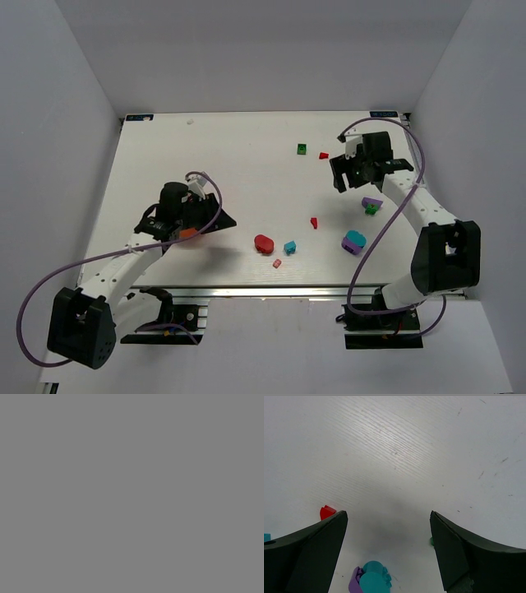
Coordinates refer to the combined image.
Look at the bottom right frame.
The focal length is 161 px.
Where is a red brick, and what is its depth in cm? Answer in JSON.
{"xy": [326, 513], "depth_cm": 24.6}
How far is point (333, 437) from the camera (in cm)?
24.0
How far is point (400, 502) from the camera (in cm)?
26.2
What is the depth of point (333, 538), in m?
0.120
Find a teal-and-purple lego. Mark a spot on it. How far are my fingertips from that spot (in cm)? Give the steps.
Where the fingertips would meet: at (388, 514), depth ≈ 14.9 cm
Teal-and-purple lego: at (371, 583), depth ≈ 24.9 cm
Forward = object depth − fingertip depth = 24.9 − 14.9 = 10.0 cm
Right of the fingertips ≈ -3.1 cm
Down from the fingertips ≈ 11.8 cm
Straight-line distance = √(forward² + right² + down²) = √(10.0² + (-3.1)² + 11.8²) = 15.8 cm
